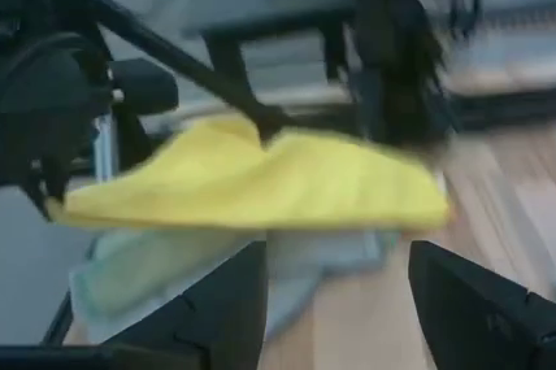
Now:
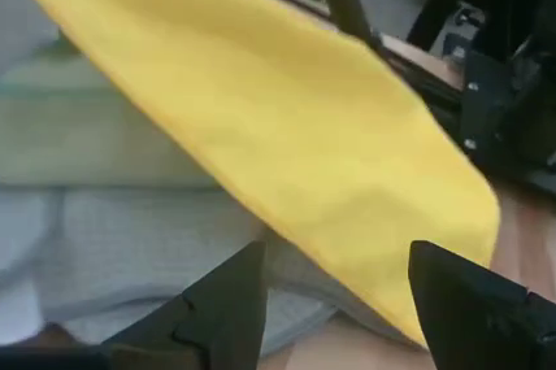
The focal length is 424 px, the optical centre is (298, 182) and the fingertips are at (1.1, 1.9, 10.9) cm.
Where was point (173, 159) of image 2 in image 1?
[206, 236]
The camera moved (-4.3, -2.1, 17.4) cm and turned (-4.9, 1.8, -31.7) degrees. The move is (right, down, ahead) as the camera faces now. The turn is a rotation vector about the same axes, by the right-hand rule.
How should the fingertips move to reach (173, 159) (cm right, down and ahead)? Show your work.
In image 1: (206, 236)
Lens distortion: small, but the point shifts too little to triangulate reliably
Depth: about 22.5 cm
Right of the camera = (x - centre x) * depth / focal length = (173 - 298) * 22.5 / 424 = -6.6 cm
Down from the camera = (y - centre y) * depth / focal length = (159 - 182) * 22.5 / 424 = -1.2 cm
From the fingertips = (right, down, depth) - fingertips = (-6.6, -1.2, 22.5) - (1.1, 1.9, 10.9) = (-7.7, -3.1, 11.6) cm
If I closed now, would that point be between the fingertips? no
